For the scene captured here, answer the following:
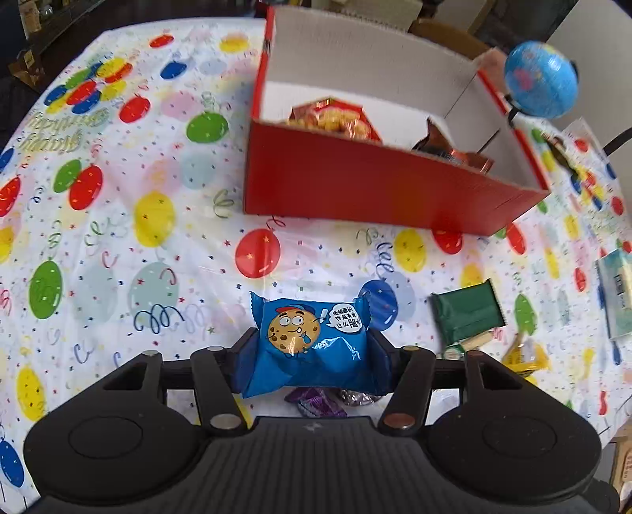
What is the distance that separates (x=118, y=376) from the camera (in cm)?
7.3

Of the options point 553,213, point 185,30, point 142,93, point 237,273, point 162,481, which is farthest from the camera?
point 553,213

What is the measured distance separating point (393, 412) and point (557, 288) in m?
0.408

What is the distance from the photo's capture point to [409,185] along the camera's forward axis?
202 mm

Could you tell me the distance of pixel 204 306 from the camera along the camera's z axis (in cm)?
20.7

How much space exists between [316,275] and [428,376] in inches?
6.37

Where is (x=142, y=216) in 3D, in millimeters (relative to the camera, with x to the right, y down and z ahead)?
(-145, -40, 219)

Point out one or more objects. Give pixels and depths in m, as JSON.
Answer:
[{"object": "shiny plastic balloon-print cloth", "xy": [119, 237], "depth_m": 0.208}, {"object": "glossy blue foil cookie packet", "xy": [312, 348], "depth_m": 0.128}, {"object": "matt red corrugated cardboard box", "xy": [379, 186], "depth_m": 0.205}]

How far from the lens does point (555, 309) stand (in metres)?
0.297

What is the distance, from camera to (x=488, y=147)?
0.288 metres

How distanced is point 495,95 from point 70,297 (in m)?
0.483

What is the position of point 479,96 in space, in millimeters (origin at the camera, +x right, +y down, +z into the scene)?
(212, -212, 289)

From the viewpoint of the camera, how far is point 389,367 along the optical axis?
0.102 meters

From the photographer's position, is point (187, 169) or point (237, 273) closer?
point (237, 273)

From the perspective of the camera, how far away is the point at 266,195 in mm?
214

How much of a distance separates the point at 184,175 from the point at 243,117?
96 millimetres

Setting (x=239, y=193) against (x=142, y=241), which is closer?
(x=142, y=241)

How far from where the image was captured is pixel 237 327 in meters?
0.208
